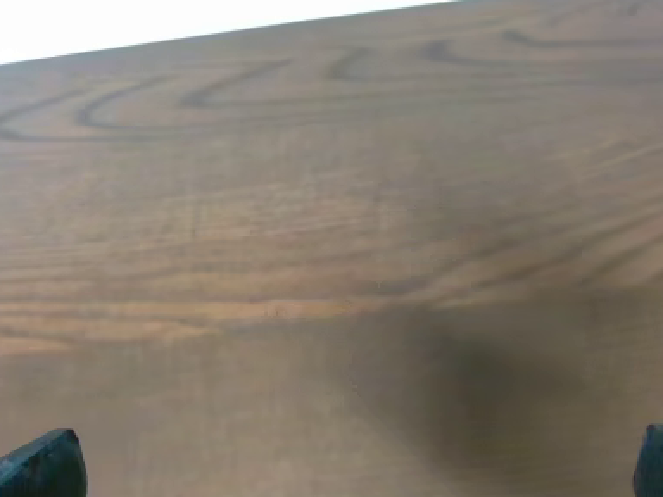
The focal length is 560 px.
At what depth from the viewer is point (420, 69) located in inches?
19.93

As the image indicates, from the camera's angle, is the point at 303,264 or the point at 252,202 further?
the point at 252,202

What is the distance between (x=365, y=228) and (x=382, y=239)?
0.053 feet

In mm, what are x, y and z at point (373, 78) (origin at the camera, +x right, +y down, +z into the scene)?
(39, -152, 507)

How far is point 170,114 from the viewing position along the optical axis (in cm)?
51.6

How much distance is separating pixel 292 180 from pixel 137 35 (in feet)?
0.892

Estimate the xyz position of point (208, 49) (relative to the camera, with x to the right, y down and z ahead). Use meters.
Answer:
(-0.122, -0.198, 0.570)

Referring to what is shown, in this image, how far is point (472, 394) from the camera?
0.325m

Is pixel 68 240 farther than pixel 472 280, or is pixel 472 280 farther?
pixel 68 240

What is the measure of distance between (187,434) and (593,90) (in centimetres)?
41.0

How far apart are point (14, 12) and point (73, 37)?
54mm

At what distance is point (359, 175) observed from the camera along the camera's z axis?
441mm

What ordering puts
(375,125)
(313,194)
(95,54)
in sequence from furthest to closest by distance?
(95,54)
(375,125)
(313,194)

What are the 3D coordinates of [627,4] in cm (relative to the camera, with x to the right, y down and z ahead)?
(28.1, -23.1, 52.3)

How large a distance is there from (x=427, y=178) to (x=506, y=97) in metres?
0.113

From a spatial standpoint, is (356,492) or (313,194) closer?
(356,492)

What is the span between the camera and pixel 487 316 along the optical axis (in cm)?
35.3

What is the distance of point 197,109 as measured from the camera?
516 mm

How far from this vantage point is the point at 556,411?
1.022 ft

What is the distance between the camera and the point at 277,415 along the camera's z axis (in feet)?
1.101

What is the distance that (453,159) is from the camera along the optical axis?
0.437 metres

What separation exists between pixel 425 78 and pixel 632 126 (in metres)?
0.175

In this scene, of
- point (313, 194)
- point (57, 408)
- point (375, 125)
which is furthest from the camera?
point (375, 125)
